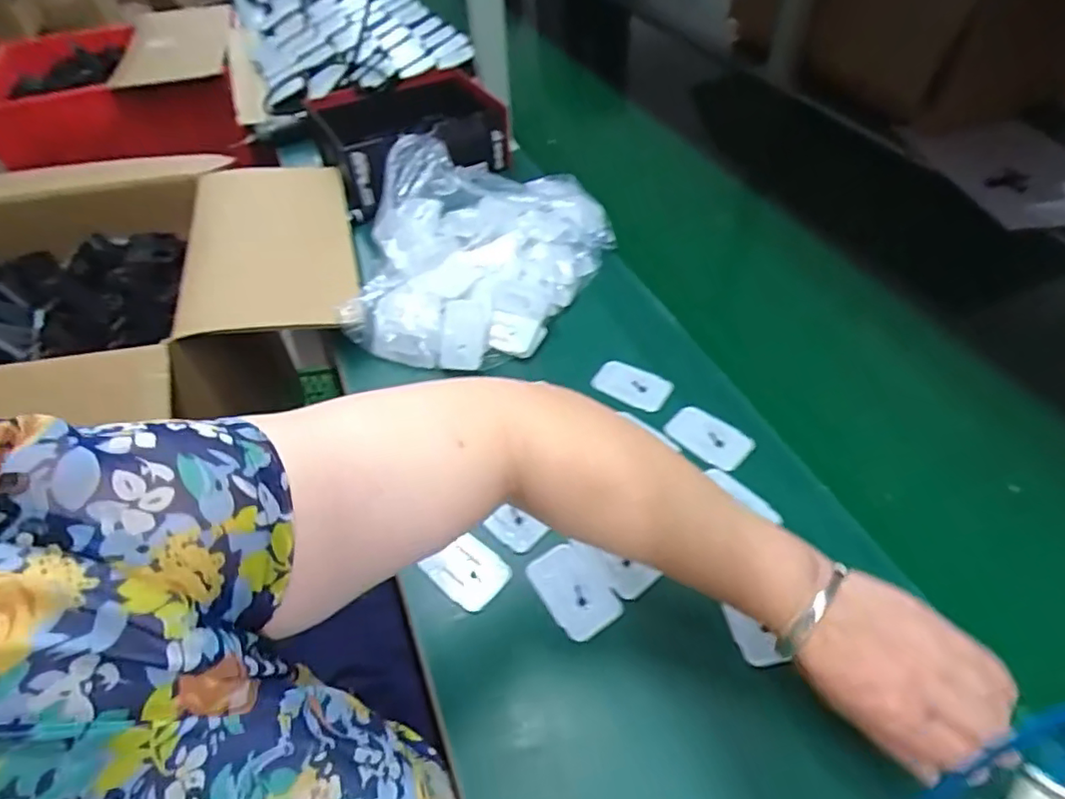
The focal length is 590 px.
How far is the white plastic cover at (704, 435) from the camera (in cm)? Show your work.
Edge pixels: (674, 414), (744, 460)
Physical size ~ 7.6 cm
Size in pixels = sqrt((744 - 674)**2 + (460 - 414)**2) = 84 px
Distance = focal length * physical size / size in pixels = 590 * 7.6 / 84 = 53.4 cm
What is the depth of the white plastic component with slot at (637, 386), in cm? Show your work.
Edge pixels: (598, 370), (666, 401)
Physical size ~ 7.4 cm
Size in pixels = sqrt((666 - 598)**2 + (401 - 370)**2) = 75 px
Distance = focal length * physical size / size in pixels = 590 * 7.4 / 75 = 58.2 cm
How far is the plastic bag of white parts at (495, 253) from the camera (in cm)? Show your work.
Edge pixels: (384, 179), (615, 247)
Physical size ~ 27.6 cm
Size in pixels = sqrt((615 - 384)**2 + (247 - 179)**2) = 241 px
Distance = focal length * physical size / size in pixels = 590 * 27.6 / 241 = 67.6 cm
